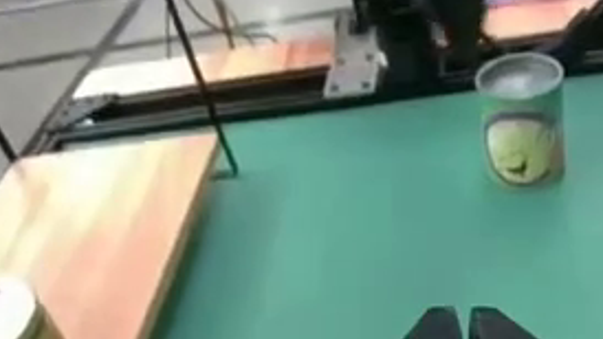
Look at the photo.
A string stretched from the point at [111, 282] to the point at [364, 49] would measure 364 millimetres.
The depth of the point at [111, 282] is 497 millimetres.
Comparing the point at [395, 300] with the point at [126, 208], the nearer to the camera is the point at [395, 300].
